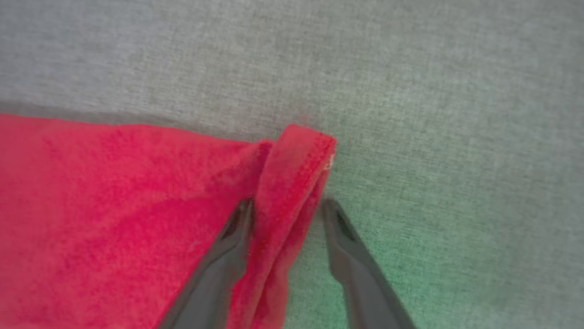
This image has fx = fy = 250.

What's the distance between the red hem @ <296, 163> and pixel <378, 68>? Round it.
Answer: 5 cm
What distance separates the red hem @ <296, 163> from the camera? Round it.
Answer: 9 cm
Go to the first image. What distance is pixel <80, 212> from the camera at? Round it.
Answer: 10 cm
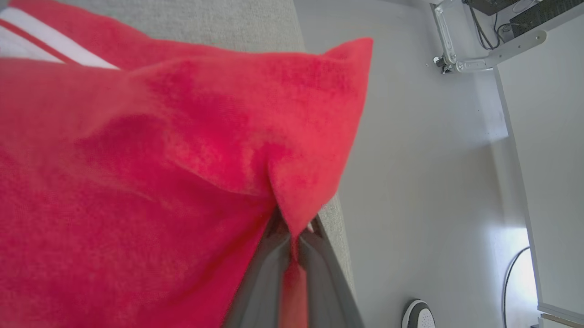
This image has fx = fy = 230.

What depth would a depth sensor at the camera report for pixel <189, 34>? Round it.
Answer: 17 cm
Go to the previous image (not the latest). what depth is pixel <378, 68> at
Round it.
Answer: 10 cm
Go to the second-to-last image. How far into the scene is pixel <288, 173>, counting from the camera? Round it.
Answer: 9 cm
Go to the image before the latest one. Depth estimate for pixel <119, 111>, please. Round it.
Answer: 10 cm
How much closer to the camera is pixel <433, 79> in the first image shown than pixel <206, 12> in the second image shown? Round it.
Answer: 8 cm
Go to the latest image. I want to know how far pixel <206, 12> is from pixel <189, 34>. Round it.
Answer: 3 cm
